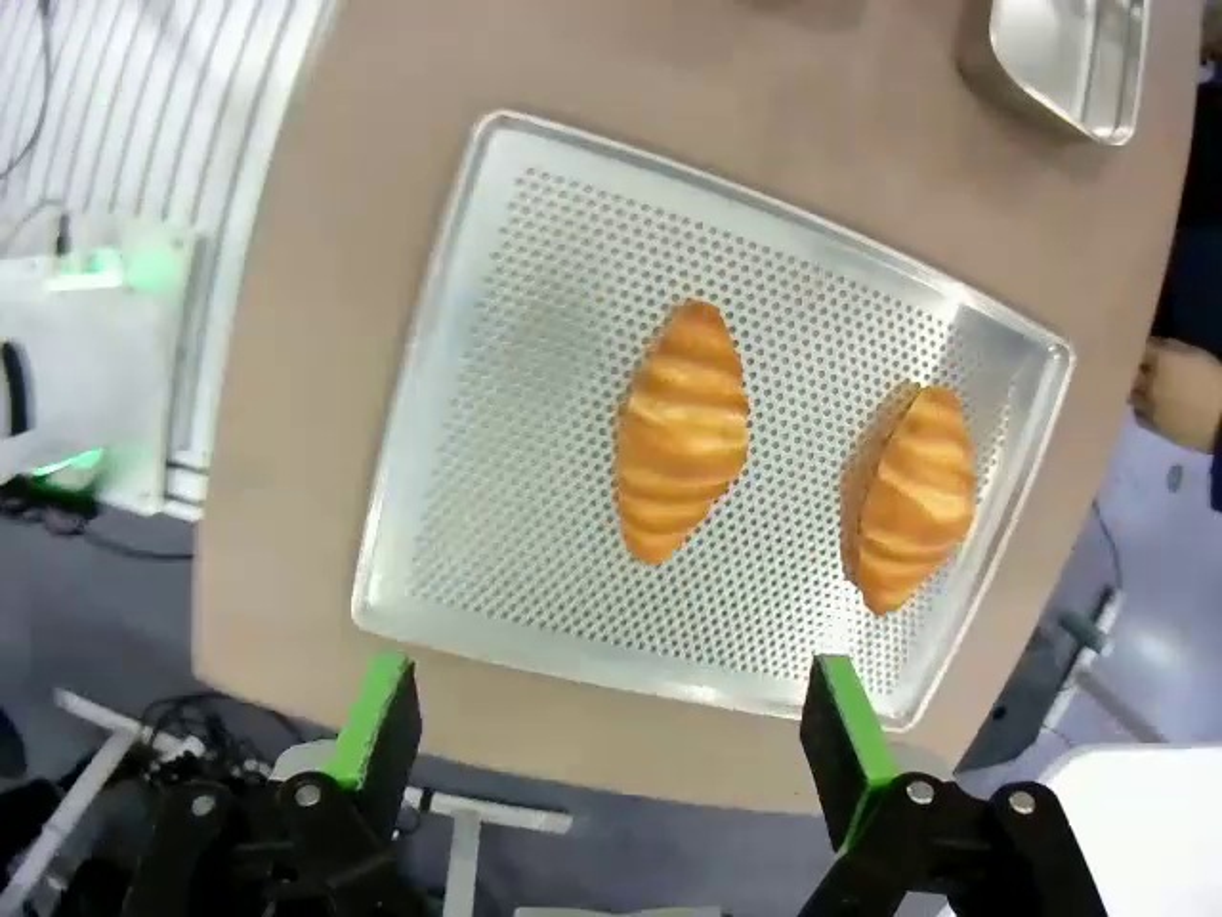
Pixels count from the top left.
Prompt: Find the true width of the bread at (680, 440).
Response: 2.7 inches

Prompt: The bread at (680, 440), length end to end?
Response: 5.1 inches

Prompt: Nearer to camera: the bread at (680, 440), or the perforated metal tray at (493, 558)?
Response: the bread

